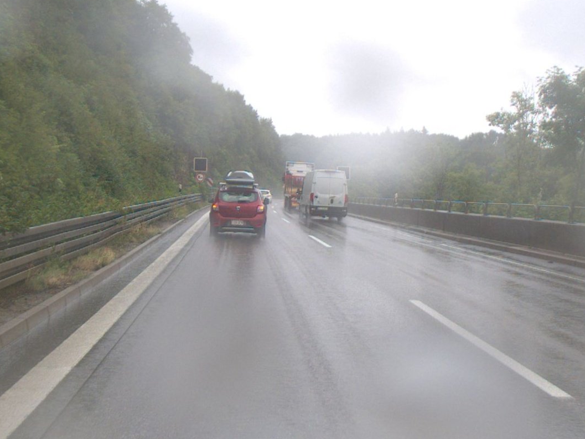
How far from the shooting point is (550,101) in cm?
3481

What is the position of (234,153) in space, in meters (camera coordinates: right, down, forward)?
(-4.82, -5.25, 74.68)

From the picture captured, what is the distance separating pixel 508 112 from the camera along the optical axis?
6360cm

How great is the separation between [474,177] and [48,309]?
43.9m

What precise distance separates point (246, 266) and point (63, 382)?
19.3m

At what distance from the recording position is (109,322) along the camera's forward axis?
10029mm

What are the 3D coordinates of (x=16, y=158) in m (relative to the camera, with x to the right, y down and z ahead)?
(-6.02, -1.27, 19.40)

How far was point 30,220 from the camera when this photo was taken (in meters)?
11.5

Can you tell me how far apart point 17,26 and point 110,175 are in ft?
20.2

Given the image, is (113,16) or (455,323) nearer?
(455,323)

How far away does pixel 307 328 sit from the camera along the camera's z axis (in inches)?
389

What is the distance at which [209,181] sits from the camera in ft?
259

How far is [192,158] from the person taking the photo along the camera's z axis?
244 feet

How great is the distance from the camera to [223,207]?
26.1 m

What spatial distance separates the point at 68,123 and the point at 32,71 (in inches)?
77.3

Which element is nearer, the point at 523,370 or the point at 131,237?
the point at 523,370

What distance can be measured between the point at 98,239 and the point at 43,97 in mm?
10536

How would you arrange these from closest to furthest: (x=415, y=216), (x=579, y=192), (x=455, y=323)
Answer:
(x=455, y=323) → (x=579, y=192) → (x=415, y=216)

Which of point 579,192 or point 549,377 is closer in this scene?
point 549,377

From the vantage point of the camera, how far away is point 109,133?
124ft

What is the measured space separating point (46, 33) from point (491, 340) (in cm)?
3518

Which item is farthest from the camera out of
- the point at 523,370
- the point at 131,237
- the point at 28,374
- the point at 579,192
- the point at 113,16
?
the point at 113,16

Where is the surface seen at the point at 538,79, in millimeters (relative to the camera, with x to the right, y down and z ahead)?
(9526, -5149, 34541)
